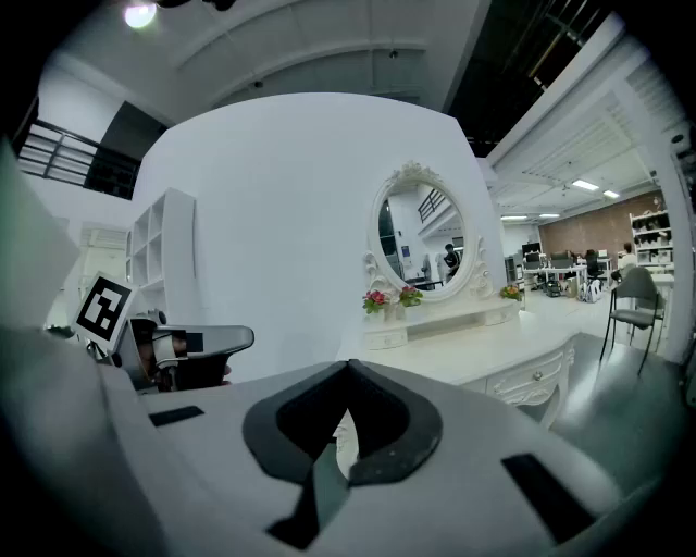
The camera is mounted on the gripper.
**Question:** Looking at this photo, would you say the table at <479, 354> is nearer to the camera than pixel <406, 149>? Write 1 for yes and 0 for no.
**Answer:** 1

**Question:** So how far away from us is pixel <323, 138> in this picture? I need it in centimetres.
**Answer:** 79.7 centimetres

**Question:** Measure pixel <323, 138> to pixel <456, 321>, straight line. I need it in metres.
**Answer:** 1.193 metres

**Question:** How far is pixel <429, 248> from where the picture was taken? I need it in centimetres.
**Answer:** 78.0 centimetres

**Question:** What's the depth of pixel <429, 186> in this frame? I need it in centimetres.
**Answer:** 74.8 centimetres

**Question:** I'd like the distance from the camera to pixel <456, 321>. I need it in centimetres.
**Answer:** 61.9 centimetres

